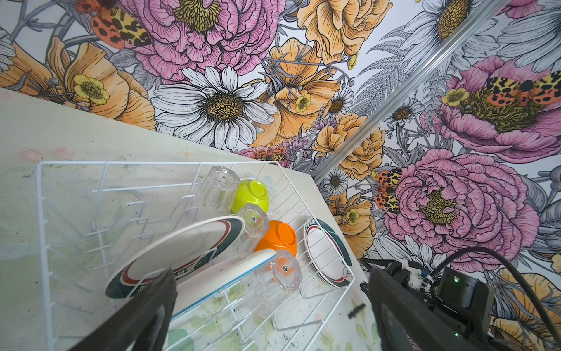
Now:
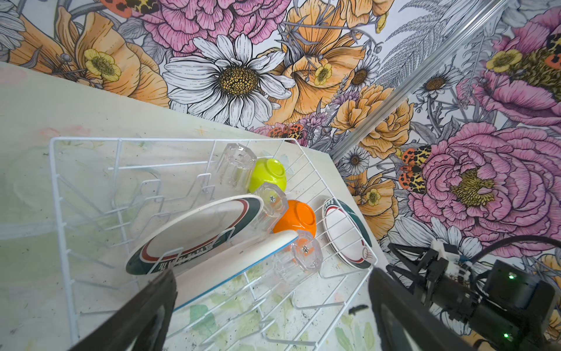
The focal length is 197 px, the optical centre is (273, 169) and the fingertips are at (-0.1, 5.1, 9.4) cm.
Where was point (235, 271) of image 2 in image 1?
[215, 288]
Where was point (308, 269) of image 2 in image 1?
[287, 288]
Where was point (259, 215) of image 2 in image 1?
[241, 235]
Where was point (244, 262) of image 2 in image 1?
[224, 279]
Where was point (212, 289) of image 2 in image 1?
[193, 305]
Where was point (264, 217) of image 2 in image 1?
[246, 237]
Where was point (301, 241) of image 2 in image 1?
[282, 260]
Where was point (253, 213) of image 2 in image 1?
[235, 233]
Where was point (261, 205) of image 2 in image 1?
[243, 226]
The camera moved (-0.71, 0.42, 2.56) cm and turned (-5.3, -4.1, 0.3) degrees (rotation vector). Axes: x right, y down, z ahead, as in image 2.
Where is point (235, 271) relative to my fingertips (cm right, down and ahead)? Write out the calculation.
Match in image 1: (215, 288)
Lens distortion: small
With the camera's turn undone = (215, 288) rotated by (5.3, 4.1, -0.3) degrees = (233, 263)
Disparity in y = 263 - 271 = -8 px, too small to triangulate
Depth by eye ~ 16.0 cm
Right of the camera ~ -3.1 cm
Down from the camera ~ 7.8 cm
Offset = (right, down, depth) - fingertips = (-3.1, 7.8, 16.0) - (-0.1, 5.1, 9.4) = (-3.0, 2.7, 6.6) cm
Is that point where the fingertips would close? no
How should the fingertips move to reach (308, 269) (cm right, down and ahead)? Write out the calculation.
Match in image 1: (287, 288)
Lens distortion: small
With the camera's turn undone = (287, 288) rotated by (5.3, 4.1, -0.3) degrees = (301, 265)
Disparity in x = 301 - 308 = -7 px, too small to triangulate
Depth by eye ~ 30.3 cm
Right of the camera ~ 5.3 cm
Down from the camera ~ 14.5 cm
Offset = (right, down, depth) - fingertips = (5.3, 14.5, 30.3) - (-0.1, 5.1, 9.4) = (5.4, 9.4, 20.9) cm
Is that point where the fingertips would close? no
